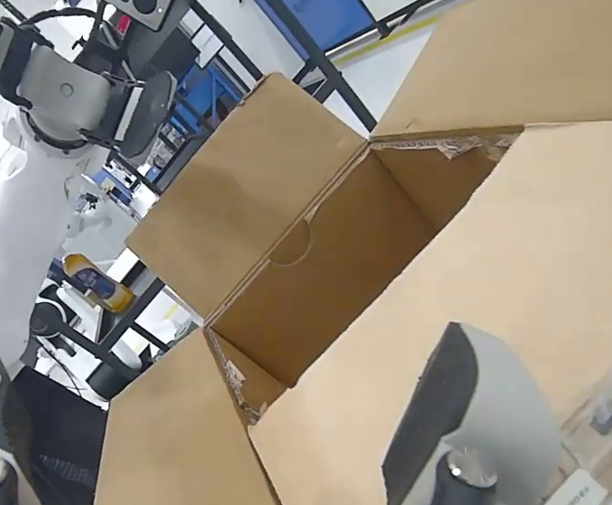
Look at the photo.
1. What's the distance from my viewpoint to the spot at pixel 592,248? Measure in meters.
Looks like 0.186 meters.
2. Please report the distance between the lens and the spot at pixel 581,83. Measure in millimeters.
About 249 millimeters.
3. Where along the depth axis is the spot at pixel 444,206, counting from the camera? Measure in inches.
The depth is 16.3 inches.
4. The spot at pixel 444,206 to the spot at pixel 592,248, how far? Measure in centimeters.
Close to 23.1 centimeters.
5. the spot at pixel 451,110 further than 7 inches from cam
yes
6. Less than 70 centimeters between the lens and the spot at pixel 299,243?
yes
